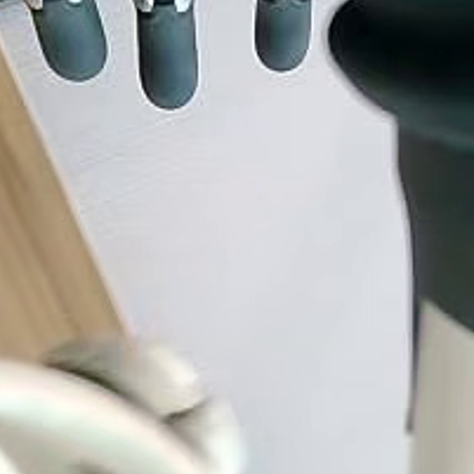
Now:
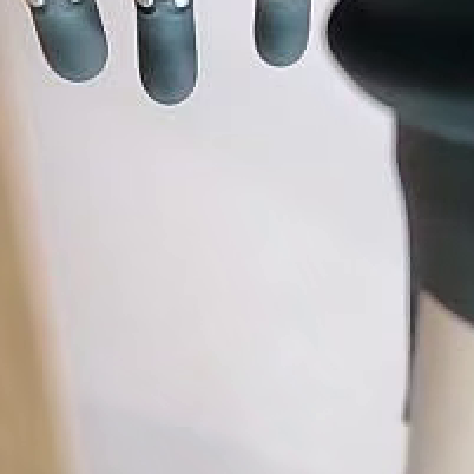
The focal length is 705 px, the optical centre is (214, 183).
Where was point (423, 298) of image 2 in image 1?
on the gripper
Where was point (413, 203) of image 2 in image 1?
on the gripper
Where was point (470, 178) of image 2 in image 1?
on the gripper
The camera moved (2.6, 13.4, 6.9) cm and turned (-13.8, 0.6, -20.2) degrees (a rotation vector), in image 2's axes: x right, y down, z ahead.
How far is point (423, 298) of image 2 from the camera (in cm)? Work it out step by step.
Same point in image 1: it moves with the camera, so can't triangulate
Depth by eye ≈ 7.0 cm
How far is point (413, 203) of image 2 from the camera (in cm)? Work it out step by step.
Same point in image 1: it moves with the camera, so can't triangulate
Depth by eye ≈ 6.8 cm
